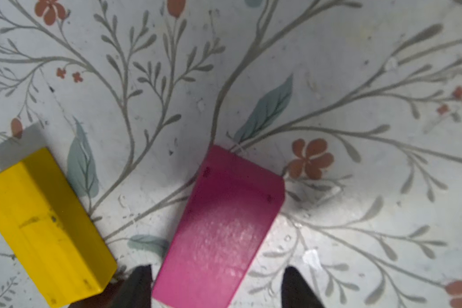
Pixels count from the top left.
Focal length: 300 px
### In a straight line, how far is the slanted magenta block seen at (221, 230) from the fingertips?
About 0.015 metres from the slanted magenta block seen at (221, 230).

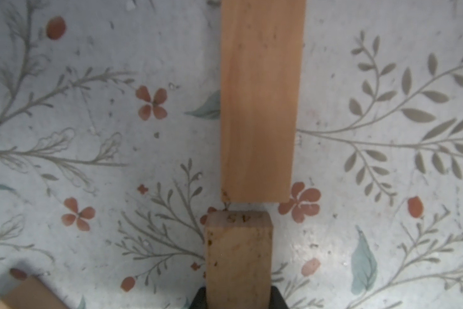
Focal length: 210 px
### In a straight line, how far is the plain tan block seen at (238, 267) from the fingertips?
About 0.025 metres from the plain tan block seen at (238, 267).

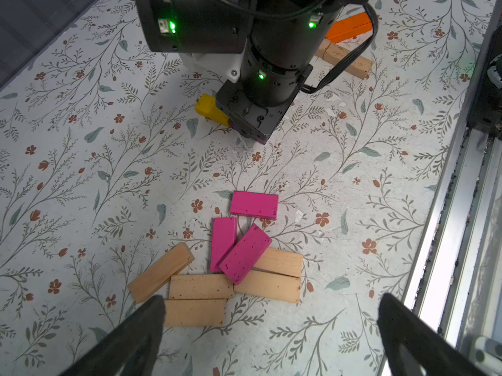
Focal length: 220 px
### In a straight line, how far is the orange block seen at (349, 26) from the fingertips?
About 0.423 metres from the orange block seen at (349, 26).

